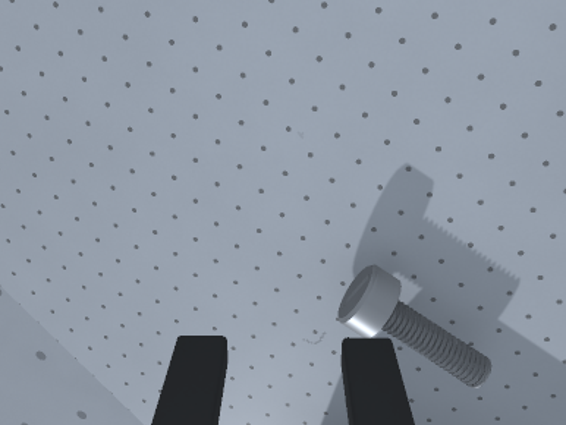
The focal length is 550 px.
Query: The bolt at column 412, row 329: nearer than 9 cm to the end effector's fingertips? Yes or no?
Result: Yes.
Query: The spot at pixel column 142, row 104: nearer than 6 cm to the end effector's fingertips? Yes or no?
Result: No.
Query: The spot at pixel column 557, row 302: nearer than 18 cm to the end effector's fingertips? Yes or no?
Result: Yes.
